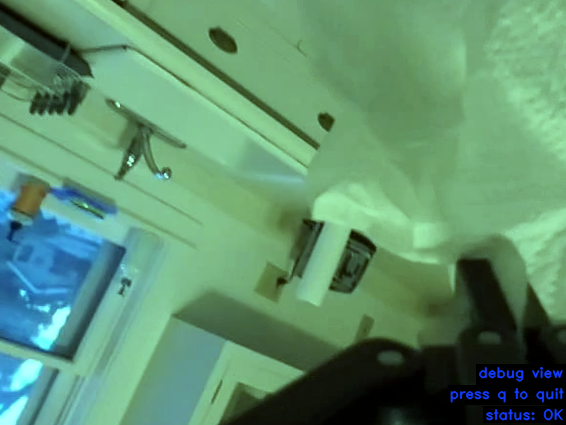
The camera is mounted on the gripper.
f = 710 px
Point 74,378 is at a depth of 8.1 ft.
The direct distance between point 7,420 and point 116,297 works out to 1.8 ft.
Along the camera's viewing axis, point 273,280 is 8.3 ft out.
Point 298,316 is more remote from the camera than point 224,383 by 1.3 ft.
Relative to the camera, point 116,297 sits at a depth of 7.8 ft.
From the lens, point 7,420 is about 8.0 ft away.
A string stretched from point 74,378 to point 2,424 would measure 0.9 ft.
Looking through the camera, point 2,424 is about 8.0 ft away.
